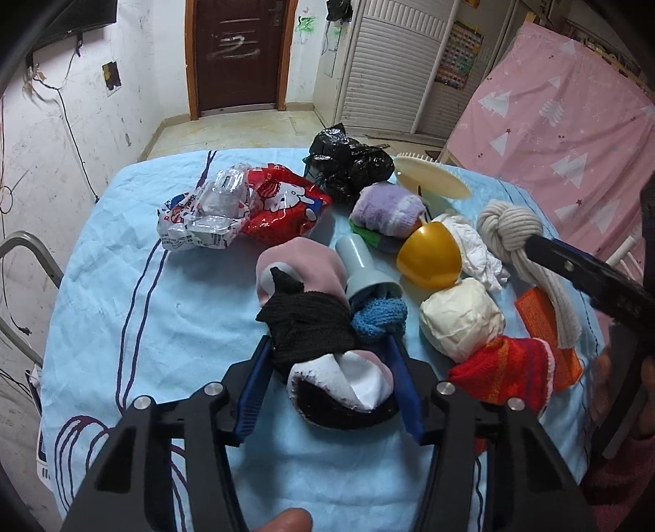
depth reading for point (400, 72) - 135 cm
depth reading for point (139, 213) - 16 cm
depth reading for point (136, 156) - 121 cm
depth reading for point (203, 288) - 14 cm
